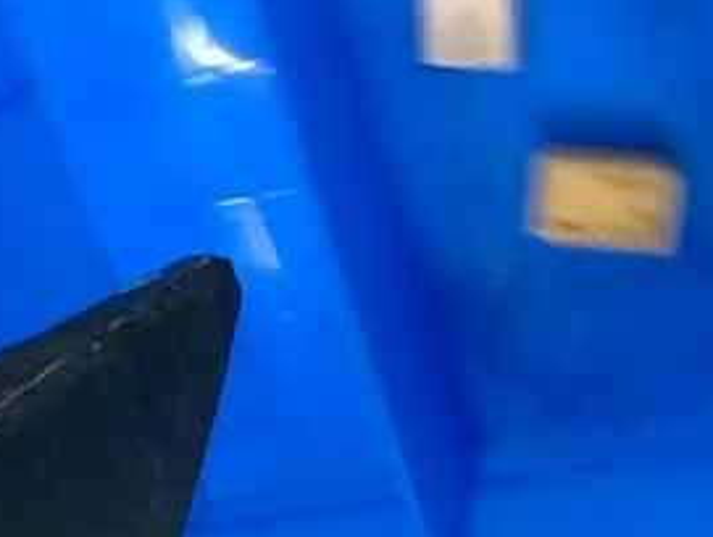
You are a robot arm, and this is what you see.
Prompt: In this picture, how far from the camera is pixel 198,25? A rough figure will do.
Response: 0.25 meters.

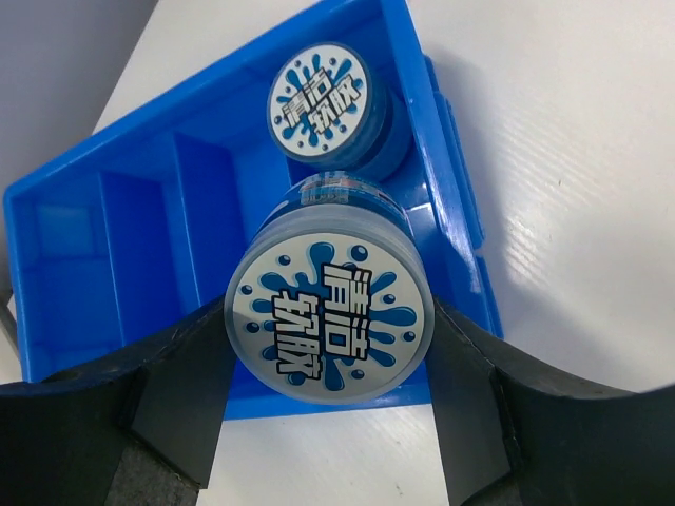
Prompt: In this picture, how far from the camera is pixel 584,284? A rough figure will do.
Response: 0.22 meters.

